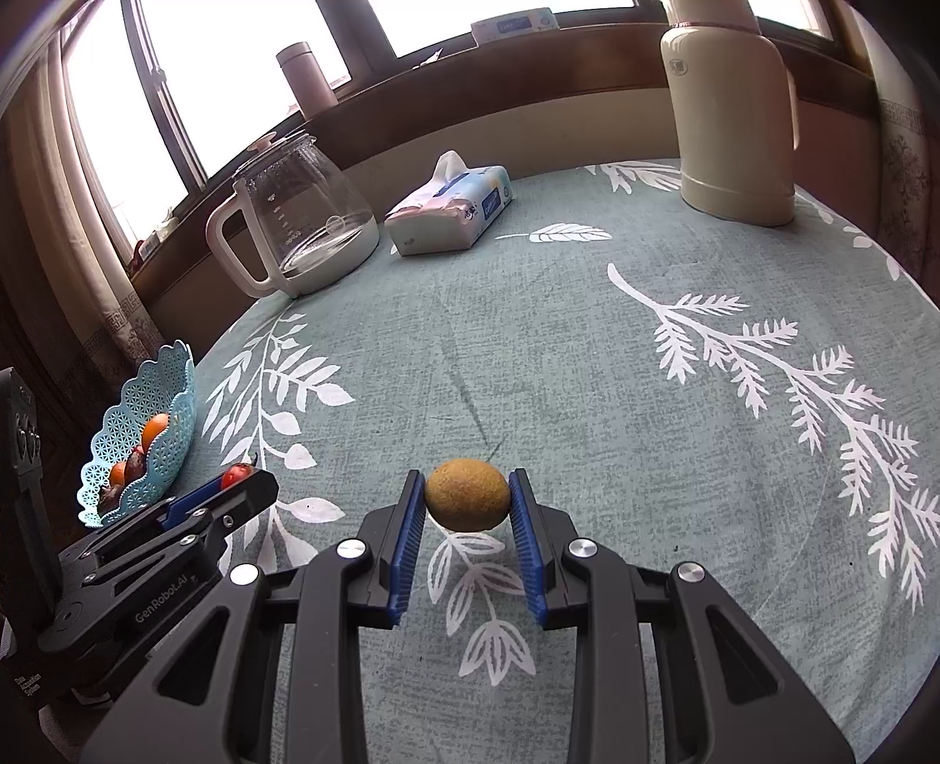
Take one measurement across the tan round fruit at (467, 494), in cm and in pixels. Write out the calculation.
Actual span ~ 2.4 cm
Edge pixels: (467, 459), (467, 532)
Apparent span = 532 - 459 = 73 px
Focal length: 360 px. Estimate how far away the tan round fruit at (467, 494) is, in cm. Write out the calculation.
Depth = focal length * actual span / apparent span = 360 * 2.4 / 73 = 11.8 cm
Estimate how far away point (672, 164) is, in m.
0.336
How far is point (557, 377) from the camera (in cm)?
17.9
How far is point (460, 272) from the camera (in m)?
0.283
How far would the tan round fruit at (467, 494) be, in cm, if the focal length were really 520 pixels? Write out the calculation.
Depth = focal length * actual span / apparent span = 520 * 2.4 / 73 = 17.1 cm
